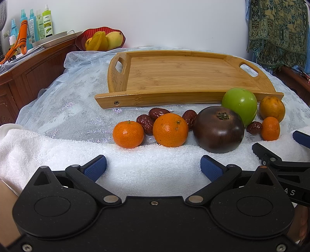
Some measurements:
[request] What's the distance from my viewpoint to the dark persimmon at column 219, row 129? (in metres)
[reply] 0.147
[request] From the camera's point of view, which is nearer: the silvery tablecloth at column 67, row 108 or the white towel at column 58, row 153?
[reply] white towel
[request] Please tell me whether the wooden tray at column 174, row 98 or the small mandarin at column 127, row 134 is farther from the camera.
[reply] wooden tray
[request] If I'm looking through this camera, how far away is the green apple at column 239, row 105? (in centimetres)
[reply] 17.3
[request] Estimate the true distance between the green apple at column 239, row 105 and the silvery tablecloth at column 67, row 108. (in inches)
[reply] 11.2
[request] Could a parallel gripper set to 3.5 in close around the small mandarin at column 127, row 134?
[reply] Yes
